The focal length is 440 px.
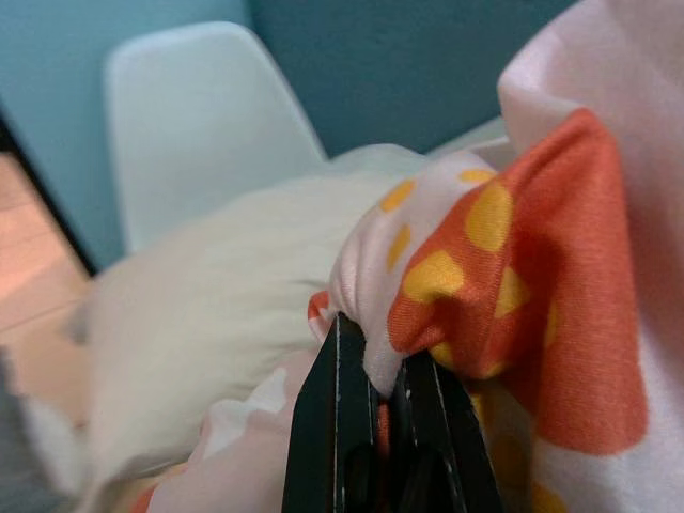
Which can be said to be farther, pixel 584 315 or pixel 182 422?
pixel 182 422

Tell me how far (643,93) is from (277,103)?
68.1 cm

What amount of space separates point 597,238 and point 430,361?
3.3 centimetres

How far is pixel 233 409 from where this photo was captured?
5.78 inches

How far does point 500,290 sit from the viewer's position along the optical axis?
2.62 inches

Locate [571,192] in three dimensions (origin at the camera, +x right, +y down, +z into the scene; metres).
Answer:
(0.033, -0.009, 0.064)

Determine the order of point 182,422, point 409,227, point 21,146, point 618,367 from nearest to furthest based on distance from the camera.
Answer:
point 618,367
point 409,227
point 182,422
point 21,146

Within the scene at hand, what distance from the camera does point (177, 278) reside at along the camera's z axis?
19.77 inches

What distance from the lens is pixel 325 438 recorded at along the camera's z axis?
0.07m

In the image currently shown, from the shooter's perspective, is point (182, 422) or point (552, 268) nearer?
point (552, 268)

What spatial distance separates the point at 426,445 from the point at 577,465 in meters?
0.02

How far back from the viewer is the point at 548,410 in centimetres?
6.4

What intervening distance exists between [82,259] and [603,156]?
2.778 ft

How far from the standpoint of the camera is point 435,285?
6.6 centimetres

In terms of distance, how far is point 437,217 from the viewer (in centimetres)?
7.8

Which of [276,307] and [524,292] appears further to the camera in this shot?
[276,307]

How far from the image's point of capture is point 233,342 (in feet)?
1.44

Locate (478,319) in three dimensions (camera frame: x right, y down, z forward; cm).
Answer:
(2.0, 1.0, 6.6)

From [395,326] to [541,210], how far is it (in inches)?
1.15

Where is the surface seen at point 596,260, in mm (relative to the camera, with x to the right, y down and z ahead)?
(35, 1, 61)

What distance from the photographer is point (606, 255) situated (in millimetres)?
61

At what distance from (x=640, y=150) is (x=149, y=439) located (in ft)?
1.43

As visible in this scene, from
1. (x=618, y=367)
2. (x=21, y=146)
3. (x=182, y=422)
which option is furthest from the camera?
(x=21, y=146)
